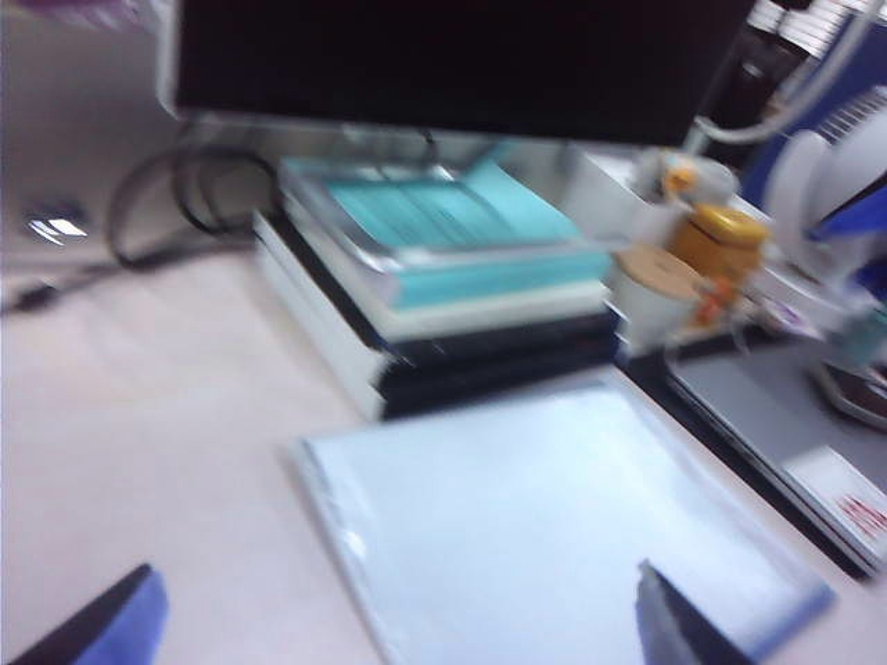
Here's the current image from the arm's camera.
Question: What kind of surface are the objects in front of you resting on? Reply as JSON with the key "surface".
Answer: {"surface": "pale desk or tabletop"}

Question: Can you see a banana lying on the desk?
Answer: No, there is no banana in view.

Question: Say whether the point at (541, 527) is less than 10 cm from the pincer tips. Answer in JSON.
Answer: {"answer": false}

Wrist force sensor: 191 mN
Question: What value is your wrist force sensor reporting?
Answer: 191 mN

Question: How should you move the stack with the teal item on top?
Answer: Support it from underneath and keep it level so that the stacked items don't slide off.

